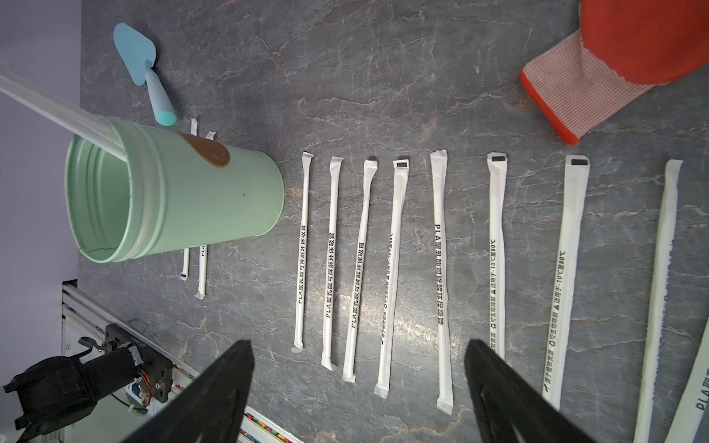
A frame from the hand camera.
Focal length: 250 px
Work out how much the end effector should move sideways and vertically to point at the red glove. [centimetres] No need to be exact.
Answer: 19 cm right and 11 cm up, roughly.
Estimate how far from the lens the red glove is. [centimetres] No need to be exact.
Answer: Approximately 17 cm.
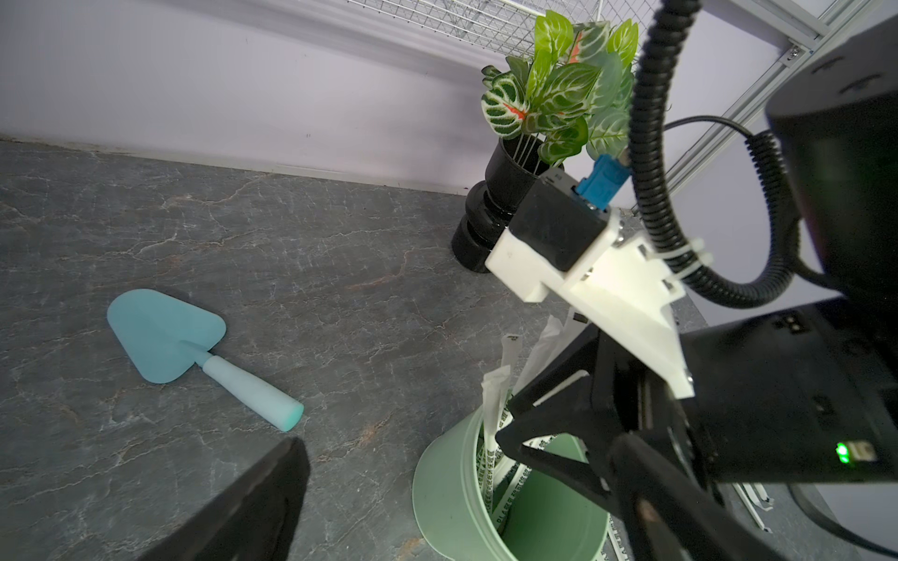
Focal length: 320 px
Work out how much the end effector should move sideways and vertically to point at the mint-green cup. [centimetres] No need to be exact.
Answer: 8 cm right and 18 cm down, roughly.
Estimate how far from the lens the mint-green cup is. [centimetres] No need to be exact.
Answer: Approximately 24 cm.
